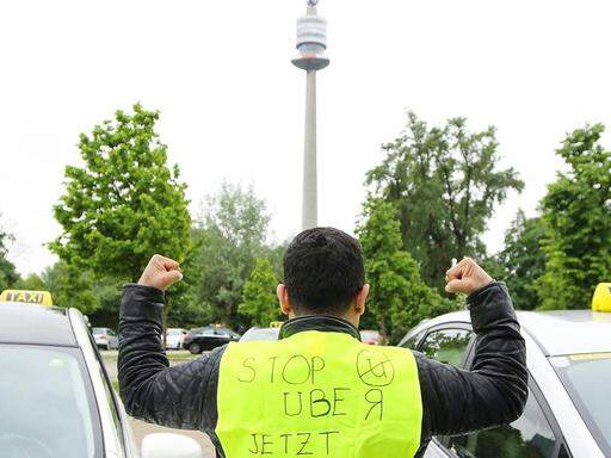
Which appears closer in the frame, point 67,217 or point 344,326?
point 344,326

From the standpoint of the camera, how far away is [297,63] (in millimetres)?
48557

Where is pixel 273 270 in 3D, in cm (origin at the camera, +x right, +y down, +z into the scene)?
(-202, 263, 5325)

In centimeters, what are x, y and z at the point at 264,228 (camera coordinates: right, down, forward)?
(-293, -4, 5934)

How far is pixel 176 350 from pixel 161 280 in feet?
146

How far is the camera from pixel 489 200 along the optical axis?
155ft

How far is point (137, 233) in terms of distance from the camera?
19.8 m

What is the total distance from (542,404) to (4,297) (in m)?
4.03

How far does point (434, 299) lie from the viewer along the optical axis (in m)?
38.6

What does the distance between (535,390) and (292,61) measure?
46.8m

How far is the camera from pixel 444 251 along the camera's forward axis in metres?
48.1

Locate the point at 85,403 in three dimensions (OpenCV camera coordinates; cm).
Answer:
(-90, 72, 344)

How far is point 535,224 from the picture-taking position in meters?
61.4

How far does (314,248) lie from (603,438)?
1.49 m

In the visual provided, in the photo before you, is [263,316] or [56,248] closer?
[56,248]

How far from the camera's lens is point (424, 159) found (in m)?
47.3

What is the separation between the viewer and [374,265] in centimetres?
3625

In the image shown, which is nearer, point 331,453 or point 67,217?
point 331,453

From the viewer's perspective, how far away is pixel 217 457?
2129mm

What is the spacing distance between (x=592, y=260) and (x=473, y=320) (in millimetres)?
19809

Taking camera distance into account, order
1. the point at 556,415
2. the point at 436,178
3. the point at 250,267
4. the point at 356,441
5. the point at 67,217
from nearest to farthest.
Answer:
the point at 356,441, the point at 556,415, the point at 67,217, the point at 436,178, the point at 250,267

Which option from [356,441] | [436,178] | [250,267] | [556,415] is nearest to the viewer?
[356,441]

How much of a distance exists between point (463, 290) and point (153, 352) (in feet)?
2.54
